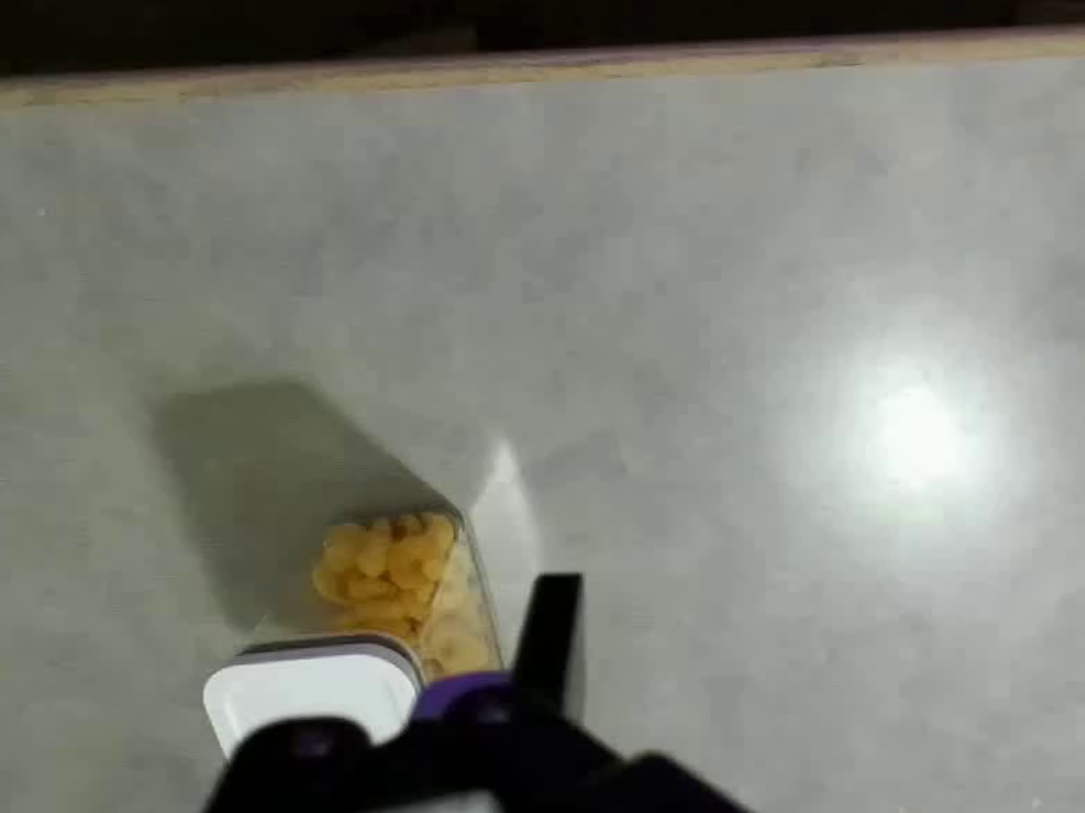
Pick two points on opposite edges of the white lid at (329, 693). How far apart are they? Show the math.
True size ≈ 10.4 cm
Endpoints: (205, 703), (418, 687)
Apparent size = √((418 − 205)² + (703 − 687)²) = 214 px
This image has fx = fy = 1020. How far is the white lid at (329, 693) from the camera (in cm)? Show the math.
Depth = focal length × true size ÷ apparent size = 1020 × 10.4 ÷ 214 = 49.6 cm
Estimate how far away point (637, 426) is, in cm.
58.9
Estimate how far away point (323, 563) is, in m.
0.601
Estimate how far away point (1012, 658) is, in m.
0.664
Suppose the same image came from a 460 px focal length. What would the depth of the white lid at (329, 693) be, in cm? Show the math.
Depth = focal length × true size ÷ apparent size = 460 × 10.4 ÷ 214 = 22.4 cm
